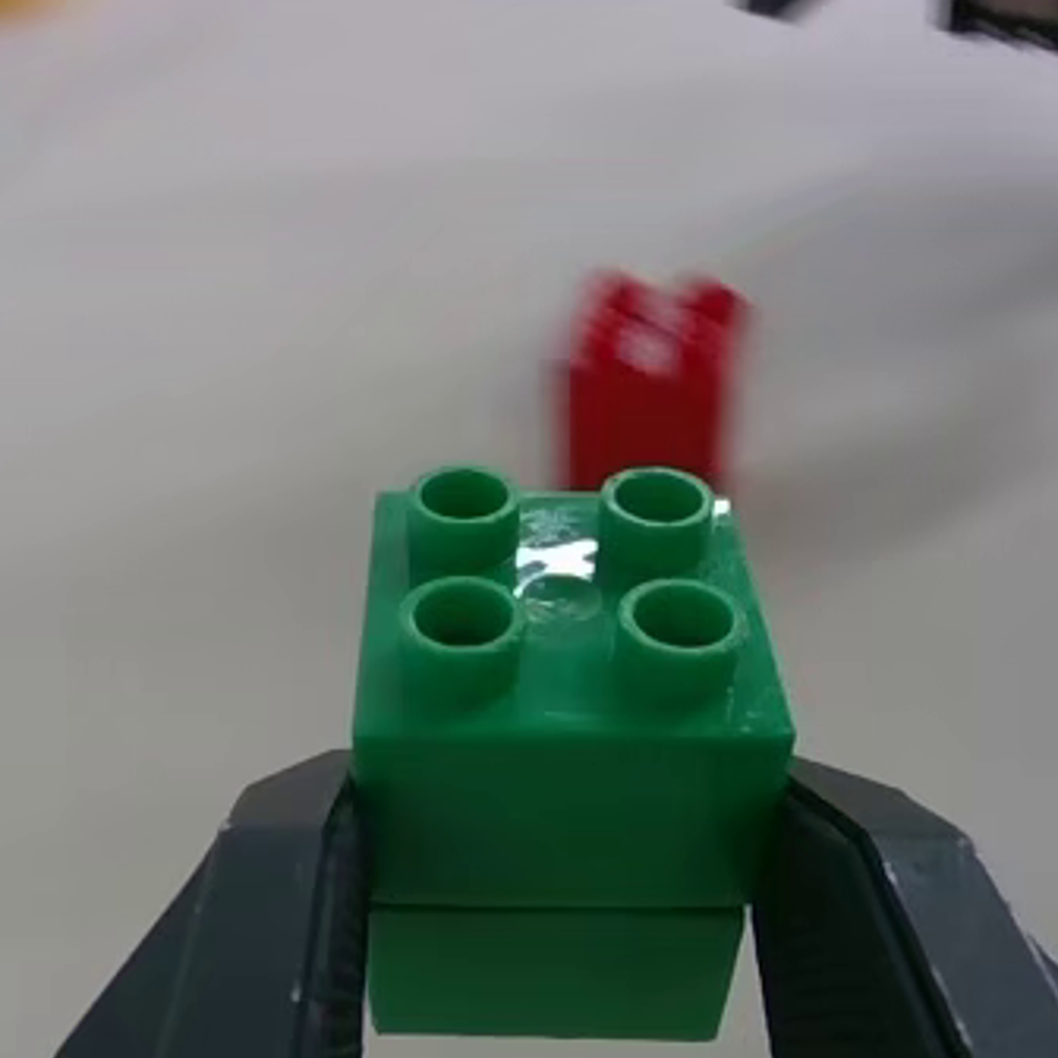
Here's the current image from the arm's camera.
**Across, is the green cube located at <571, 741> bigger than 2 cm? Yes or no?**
yes

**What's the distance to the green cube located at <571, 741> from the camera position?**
approximately 8.9 cm

